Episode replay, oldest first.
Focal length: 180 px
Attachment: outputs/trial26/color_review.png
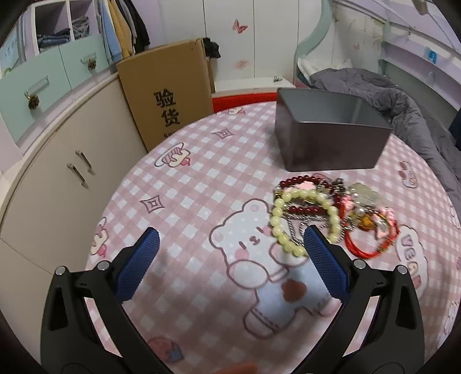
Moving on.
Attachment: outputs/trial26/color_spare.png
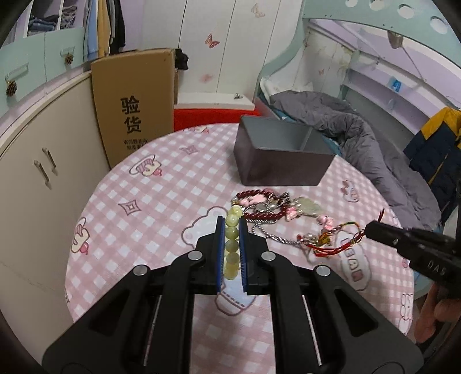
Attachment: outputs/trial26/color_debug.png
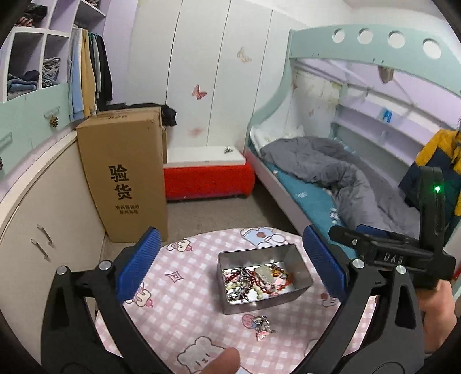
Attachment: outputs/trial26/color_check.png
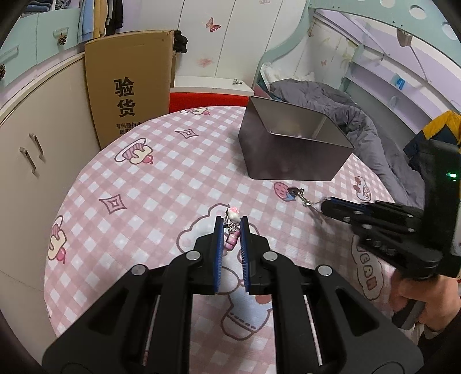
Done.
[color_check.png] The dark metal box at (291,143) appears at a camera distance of 18 centimetres.
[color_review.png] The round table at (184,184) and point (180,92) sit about 77 centimetres from each other.
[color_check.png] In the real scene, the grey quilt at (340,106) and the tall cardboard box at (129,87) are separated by 126 centimetres, point to point.
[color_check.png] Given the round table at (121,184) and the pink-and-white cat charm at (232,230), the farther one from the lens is the round table.
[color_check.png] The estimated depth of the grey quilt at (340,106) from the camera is 97 centimetres.
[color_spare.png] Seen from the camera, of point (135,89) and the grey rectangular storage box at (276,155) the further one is point (135,89).
